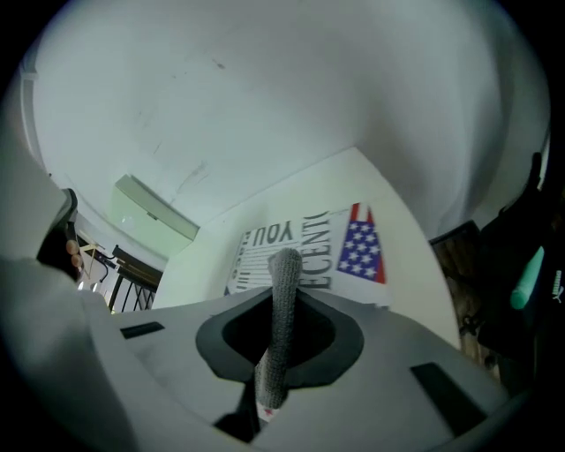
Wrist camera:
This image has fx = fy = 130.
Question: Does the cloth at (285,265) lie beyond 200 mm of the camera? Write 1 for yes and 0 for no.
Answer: 0

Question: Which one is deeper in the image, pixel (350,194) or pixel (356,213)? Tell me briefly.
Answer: Pixel (350,194) is further away.

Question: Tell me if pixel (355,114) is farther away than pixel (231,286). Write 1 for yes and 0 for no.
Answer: 1

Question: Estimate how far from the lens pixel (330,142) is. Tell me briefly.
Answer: About 230 mm from the camera.

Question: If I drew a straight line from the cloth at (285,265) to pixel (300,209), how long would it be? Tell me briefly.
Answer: About 131 mm.

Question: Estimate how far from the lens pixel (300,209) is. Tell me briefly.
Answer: It's 213 mm away.

